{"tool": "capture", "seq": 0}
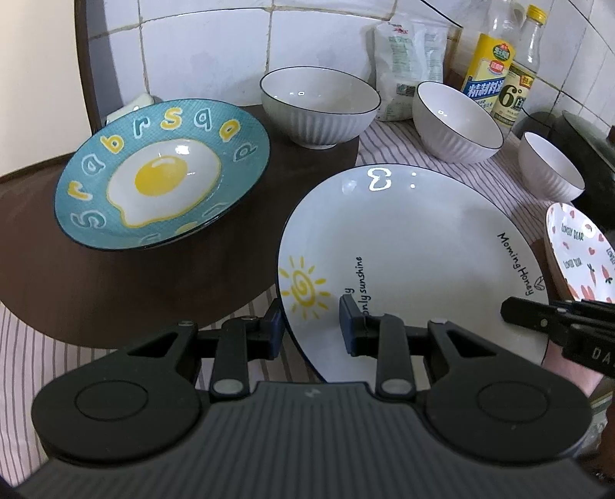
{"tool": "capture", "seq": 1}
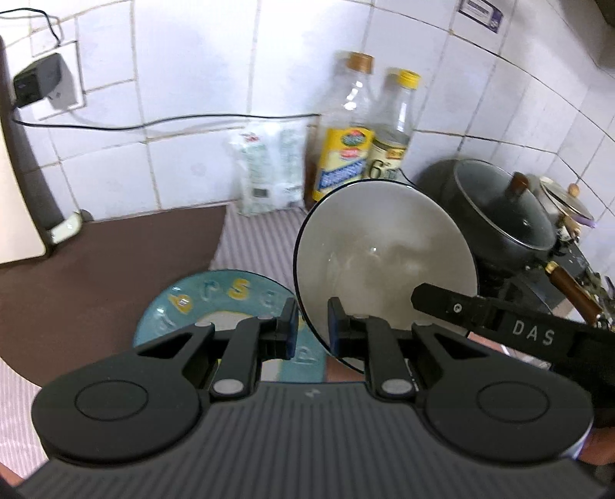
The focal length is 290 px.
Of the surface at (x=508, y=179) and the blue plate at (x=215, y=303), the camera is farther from the surface at (x=508, y=179).
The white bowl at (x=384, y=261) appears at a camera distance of 209 mm.
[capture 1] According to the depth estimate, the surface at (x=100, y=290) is 333 mm from the camera.
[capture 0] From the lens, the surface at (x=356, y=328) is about 101 mm away.
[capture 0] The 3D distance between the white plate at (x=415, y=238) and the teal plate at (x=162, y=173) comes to 224 mm.
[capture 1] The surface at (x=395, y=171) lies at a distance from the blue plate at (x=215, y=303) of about 350 mm.
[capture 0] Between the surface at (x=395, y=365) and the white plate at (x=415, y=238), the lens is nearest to the surface at (x=395, y=365).
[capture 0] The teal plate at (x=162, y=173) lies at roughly 230 mm from the camera.
